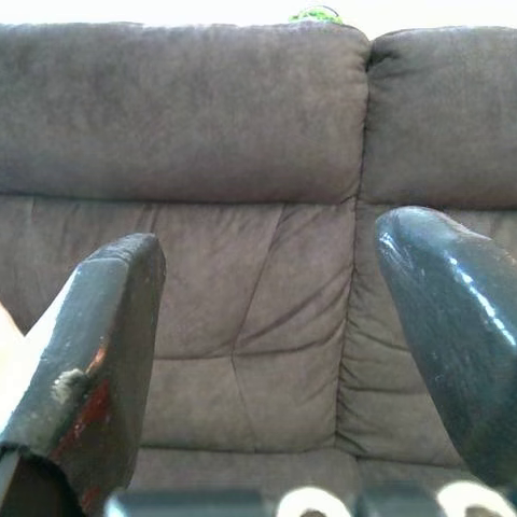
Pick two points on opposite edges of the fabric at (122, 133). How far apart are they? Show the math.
True span: about 19.9 cm
Edges: (122, 24), (122, 199)
Span in the image = 199 - 24 = 175 px
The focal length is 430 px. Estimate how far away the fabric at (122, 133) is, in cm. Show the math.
Distance = focal length * true span / span in the image = 430 * 19.9 / 175 = 48.9 cm
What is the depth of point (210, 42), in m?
0.48
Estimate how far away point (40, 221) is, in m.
0.53
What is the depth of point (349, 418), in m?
0.56
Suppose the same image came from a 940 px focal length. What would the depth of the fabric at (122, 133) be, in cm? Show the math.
Distance = focal length * true span / span in the image = 940 * 19.9 / 175 = 106.9 cm
